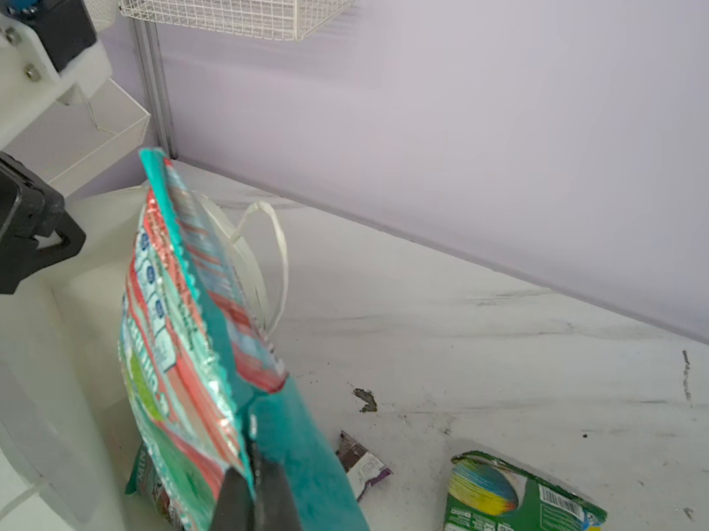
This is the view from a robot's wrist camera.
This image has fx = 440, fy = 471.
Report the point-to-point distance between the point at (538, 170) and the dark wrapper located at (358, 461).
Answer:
40.4 cm
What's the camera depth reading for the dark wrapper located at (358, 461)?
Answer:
46.5 cm
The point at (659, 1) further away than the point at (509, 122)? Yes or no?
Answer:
no
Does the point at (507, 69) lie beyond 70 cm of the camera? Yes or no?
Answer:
no
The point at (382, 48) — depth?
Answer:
59.1 cm
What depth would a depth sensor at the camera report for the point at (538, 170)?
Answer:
62.1 cm
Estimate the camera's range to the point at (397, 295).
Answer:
65.2 cm
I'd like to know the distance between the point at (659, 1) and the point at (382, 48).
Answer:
27.1 cm
